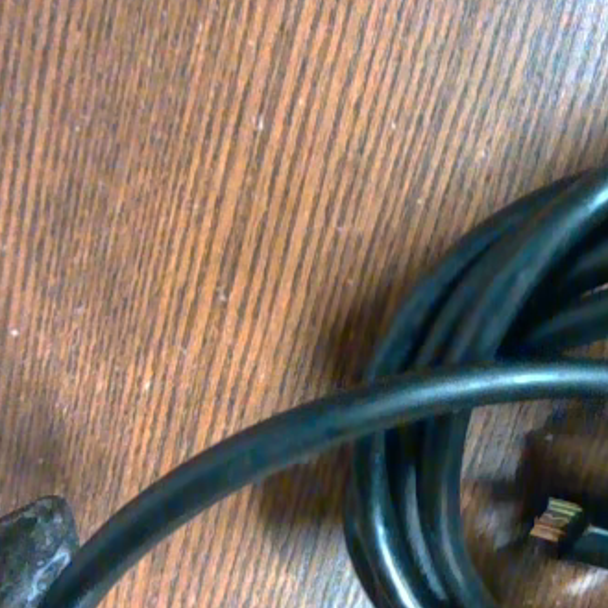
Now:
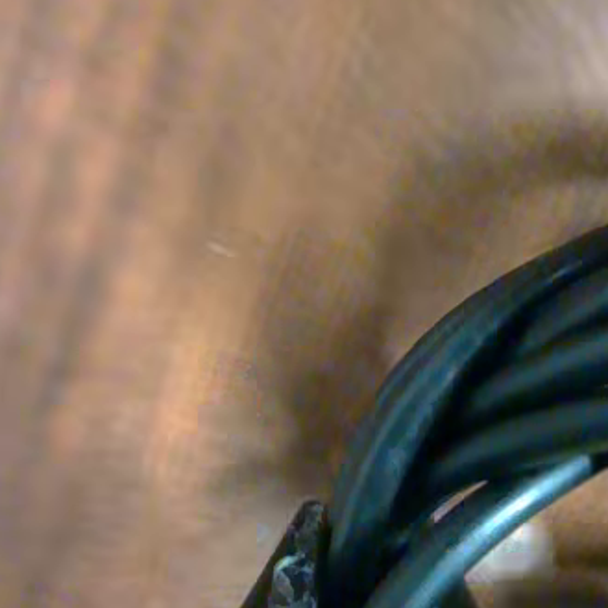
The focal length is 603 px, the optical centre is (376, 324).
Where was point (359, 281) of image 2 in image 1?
[82, 83]
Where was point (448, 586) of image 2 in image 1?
on the gripper
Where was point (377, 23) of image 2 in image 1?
out of view
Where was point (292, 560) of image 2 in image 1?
on the gripper
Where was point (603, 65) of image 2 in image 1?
out of view
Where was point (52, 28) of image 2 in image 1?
out of view
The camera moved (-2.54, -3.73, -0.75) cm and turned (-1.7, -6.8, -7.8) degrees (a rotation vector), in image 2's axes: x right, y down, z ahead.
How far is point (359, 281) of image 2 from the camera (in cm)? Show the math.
In image 1: (82, 83)
Lens distortion: small
Without the rotation = (82, 83) rotated by (1.7, 6.8, 7.8) degrees = (197, 42)
Disparity in y = 42 - 281 = -239 px
Pixels from centre = 42 - 324 = -282 px
Depth = (focal length · move down - pixels from centre · move ahead) / disparity = (603 · (-3.73) - (-282) · (-0.75)) / (-239) = (-2249.19 - 211.5) / (-239) = -2460.69 / (-239) = 10.3 cm
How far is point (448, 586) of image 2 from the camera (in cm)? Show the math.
In image 1: it moves with the camera, so can't triangulate
Depth by eye ≈ 6.8 cm
